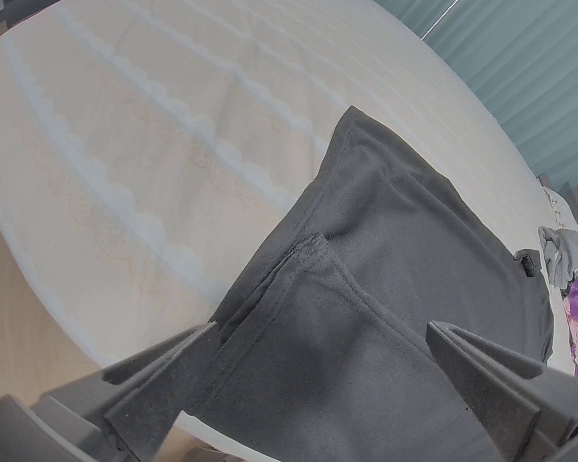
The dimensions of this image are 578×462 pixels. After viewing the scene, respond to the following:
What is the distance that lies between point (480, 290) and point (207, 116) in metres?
0.34

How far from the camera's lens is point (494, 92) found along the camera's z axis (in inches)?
34.87

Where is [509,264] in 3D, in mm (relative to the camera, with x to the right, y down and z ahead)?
(353, 60, 262)

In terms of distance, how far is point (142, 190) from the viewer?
0.13 metres

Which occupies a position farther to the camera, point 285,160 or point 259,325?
point 285,160

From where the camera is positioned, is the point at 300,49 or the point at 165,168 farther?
the point at 300,49

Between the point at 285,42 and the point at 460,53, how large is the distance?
140.5cm

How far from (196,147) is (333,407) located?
19.3 centimetres

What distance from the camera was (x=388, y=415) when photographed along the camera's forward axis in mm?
123

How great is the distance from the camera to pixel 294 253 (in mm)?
149

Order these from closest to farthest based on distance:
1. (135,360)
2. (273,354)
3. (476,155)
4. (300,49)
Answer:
(135,360), (273,354), (300,49), (476,155)

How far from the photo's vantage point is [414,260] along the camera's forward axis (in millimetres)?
184

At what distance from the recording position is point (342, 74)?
26.5cm

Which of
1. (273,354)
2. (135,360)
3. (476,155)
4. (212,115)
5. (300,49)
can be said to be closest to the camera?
(135,360)

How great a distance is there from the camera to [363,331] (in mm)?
143

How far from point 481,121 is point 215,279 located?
919 millimetres

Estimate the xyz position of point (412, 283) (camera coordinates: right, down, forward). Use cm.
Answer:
(10.5, 4.6, 17.4)

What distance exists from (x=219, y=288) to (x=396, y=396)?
0.14 meters

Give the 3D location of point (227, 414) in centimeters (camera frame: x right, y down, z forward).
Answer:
(-3.5, 9.6, 10.0)

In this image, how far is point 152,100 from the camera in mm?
149

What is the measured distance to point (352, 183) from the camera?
183 mm

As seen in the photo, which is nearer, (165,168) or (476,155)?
(165,168)

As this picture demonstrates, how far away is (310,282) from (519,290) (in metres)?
0.40
